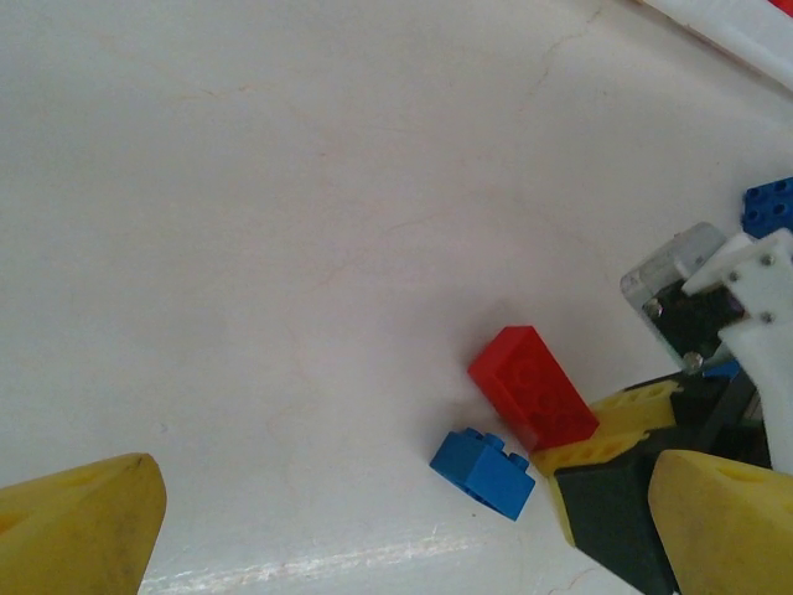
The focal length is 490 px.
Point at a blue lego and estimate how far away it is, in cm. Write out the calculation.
Position in the image: (472, 459)
Opposite edges: (444, 440), (528, 495)
Size in pixels = sqrt((528 - 444)**2 + (495 - 440)**2) = 100 px
Physical size ~ 4.2 cm
Distance from the camera = focal length * physical size / size in pixels = 490 * 4.2 / 100 = 20.6 cm
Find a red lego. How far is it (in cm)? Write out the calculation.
Position in the image: (516, 371)
Opposite edges: (493, 341), (570, 441)
Size in pixels = sqrt((570 - 493)**2 + (441 - 341)**2) = 126 px
Physical size ~ 5.7 cm
Distance from the camera = focal length * physical size / size in pixels = 490 * 5.7 / 126 = 22.2 cm
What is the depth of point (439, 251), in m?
0.235
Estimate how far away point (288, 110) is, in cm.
21.2
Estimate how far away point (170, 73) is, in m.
0.194
